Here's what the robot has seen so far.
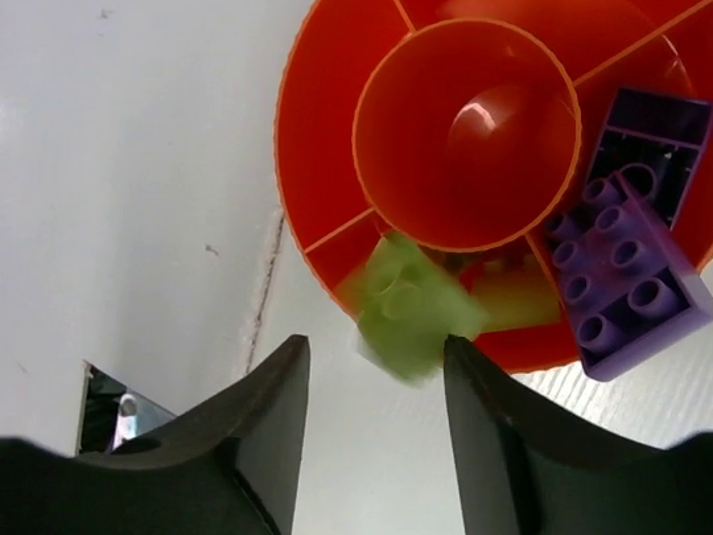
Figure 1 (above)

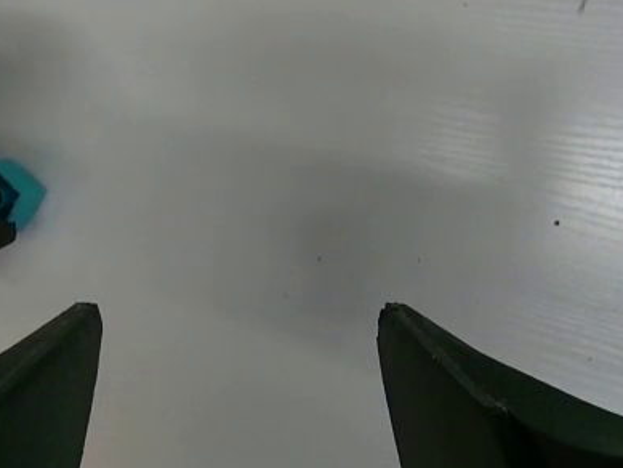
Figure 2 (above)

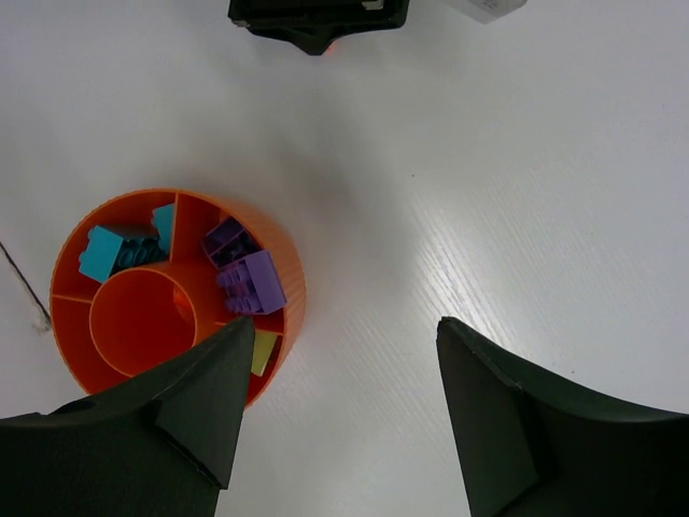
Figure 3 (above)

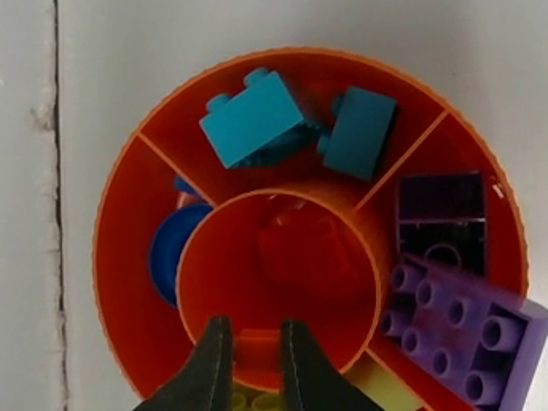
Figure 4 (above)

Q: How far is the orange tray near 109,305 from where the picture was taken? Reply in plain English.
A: Looks like 23 centimeters.
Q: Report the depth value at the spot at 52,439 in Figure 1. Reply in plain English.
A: About 42 centimeters.
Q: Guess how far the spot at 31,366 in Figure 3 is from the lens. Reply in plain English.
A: 36 centimeters.
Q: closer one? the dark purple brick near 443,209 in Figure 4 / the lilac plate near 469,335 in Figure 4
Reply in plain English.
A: The lilac plate is closest.
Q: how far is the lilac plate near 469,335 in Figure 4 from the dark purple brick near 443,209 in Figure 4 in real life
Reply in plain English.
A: My estimate is 6 centimeters.
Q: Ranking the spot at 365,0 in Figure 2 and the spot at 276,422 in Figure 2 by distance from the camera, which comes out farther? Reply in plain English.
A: That's the spot at 276,422 in Figure 2.
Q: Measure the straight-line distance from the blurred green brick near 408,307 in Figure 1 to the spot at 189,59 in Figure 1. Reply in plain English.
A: Roughly 23 centimeters in a straight line.
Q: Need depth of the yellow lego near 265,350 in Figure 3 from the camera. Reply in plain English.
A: Roughly 27 centimeters.
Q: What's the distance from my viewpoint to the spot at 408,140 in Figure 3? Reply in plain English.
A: Depth: 32 centimeters.
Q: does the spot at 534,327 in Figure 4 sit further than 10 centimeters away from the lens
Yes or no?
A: Yes.
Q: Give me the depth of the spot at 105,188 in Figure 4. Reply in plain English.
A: I'd say 22 centimeters.
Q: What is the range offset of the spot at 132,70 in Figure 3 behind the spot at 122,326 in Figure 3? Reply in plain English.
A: Just about 8 centimeters.
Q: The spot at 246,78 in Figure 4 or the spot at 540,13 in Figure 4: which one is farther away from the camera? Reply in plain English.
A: I think the spot at 540,13 in Figure 4.
